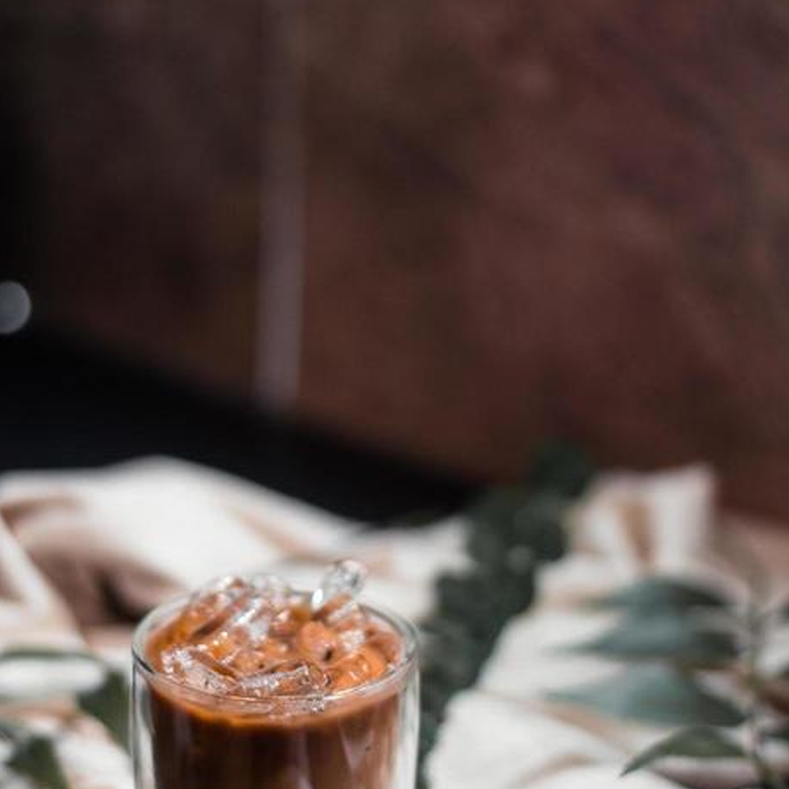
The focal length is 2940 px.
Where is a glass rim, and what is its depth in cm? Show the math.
Position in the image: (286, 700)
Endpoints: (135, 665), (410, 672)
Apparent size = √((410 - 135)² + (672 - 665)²) = 275 px
True size ≈ 7.3 cm
Depth = focal length × true size / apparent size = 2940 × 7.3 / 275 = 78.0 cm
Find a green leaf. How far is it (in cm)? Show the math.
Position in the image: (653, 698)
Endpoints: (552, 691), (739, 710)
Apparent size = √((739 - 552)² + (710 - 691)²) = 188 px
True size ≈ 5.8 cm
Depth = focal length × true size / apparent size = 2940 × 5.8 / 188 = 90.7 cm
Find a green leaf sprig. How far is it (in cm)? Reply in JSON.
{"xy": [491, 586], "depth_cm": 99.5}
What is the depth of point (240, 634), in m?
0.799
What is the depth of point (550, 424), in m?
1.153
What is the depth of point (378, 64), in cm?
114.9
